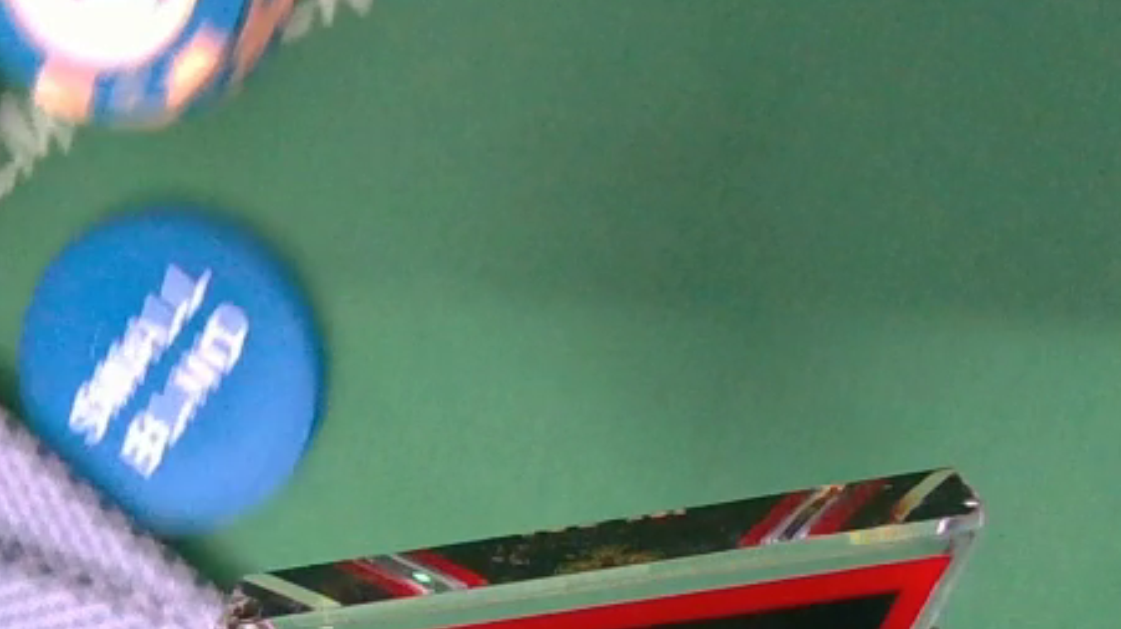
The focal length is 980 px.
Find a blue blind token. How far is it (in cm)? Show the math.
Pixel: (170, 354)
Endpoints: (63, 252), (286, 475)
Span in pixels = √((286 - 63)² + (475 - 252)²) = 315 px
True span ≈ 4.8 cm
Distance = focal length · true span / span in pixels = 980 · 4.8 / 315 = 14.9 cm
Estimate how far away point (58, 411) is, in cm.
15.1
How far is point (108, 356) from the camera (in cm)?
14.9
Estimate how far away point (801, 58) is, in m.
0.136
